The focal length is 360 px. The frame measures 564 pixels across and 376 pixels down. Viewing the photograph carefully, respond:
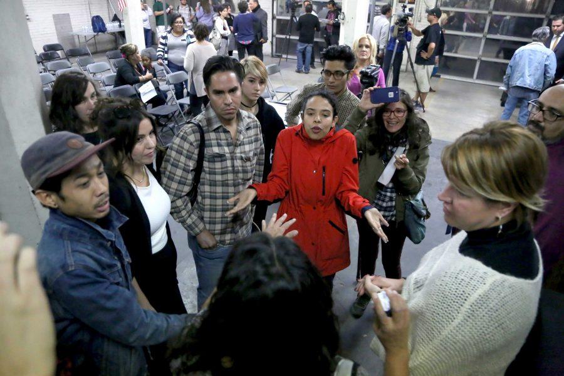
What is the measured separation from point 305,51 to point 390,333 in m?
9.72

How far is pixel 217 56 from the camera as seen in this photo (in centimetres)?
211

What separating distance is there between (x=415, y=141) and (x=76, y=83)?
2.39 m

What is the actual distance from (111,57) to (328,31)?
19.0 feet

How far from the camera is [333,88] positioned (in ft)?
9.88

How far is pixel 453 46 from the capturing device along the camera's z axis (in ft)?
32.7

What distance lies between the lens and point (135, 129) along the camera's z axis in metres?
1.88

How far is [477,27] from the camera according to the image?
31.3 feet

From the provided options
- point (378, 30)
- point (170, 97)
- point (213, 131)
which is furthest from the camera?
point (378, 30)

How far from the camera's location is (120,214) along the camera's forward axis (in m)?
1.48

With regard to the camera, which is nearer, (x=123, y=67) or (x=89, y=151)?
(x=89, y=151)

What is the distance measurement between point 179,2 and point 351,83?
12.7 meters

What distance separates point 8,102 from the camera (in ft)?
7.45

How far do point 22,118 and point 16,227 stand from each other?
0.82m

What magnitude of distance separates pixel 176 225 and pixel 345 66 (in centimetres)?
223

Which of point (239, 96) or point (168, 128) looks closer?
point (239, 96)

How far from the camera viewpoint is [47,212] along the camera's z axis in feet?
8.80

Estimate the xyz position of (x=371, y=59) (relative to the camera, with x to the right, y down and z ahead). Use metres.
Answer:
(1.06, -1.51, 4.29)

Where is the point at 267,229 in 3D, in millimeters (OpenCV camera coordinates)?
(-66, 187, 1640)

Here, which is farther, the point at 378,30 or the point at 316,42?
the point at 316,42

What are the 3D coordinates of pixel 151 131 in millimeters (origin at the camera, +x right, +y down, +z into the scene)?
(-710, -306, 1992)

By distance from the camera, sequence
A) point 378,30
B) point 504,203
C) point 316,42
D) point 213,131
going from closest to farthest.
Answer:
point 504,203, point 213,131, point 378,30, point 316,42

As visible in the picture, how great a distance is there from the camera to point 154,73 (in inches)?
253
